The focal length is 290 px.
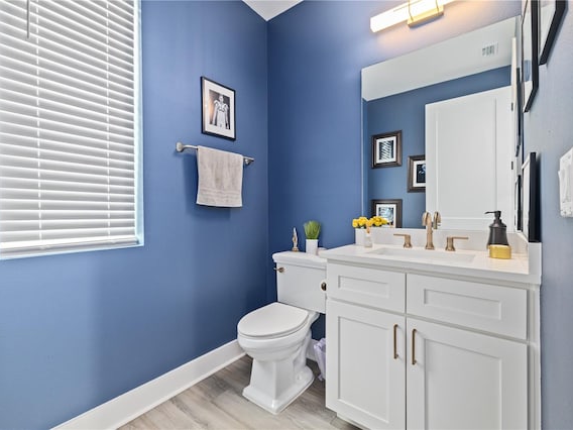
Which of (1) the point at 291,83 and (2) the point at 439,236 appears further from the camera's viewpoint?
(1) the point at 291,83

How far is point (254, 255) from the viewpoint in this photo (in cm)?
232

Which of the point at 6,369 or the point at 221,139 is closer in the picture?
the point at 6,369

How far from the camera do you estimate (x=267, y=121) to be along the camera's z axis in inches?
96.3

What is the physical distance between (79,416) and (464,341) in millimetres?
1711

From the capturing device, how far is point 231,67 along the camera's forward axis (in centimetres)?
213

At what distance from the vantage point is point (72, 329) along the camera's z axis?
1.31m

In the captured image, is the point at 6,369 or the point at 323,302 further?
the point at 323,302

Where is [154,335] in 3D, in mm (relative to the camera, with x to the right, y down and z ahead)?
(-761, 694, 1649)

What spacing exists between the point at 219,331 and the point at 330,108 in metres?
1.76

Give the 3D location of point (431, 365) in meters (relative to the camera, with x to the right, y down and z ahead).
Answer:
(0.57, 0.60, 1.20)

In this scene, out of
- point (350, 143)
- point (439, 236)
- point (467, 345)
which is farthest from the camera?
point (350, 143)

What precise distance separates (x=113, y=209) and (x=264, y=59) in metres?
1.74

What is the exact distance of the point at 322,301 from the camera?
6.13 ft

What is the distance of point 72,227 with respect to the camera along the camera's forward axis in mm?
1332

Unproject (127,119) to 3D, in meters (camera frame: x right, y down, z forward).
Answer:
(-0.87, -0.52, 1.55)

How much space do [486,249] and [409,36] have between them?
1304mm

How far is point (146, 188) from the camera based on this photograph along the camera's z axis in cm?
161

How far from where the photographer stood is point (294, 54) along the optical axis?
2285mm

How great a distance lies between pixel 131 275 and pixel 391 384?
54.2 inches

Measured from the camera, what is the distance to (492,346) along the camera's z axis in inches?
42.0

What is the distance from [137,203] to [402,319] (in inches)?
57.0

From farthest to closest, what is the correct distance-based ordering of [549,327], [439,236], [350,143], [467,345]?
[350,143] > [439,236] > [467,345] > [549,327]
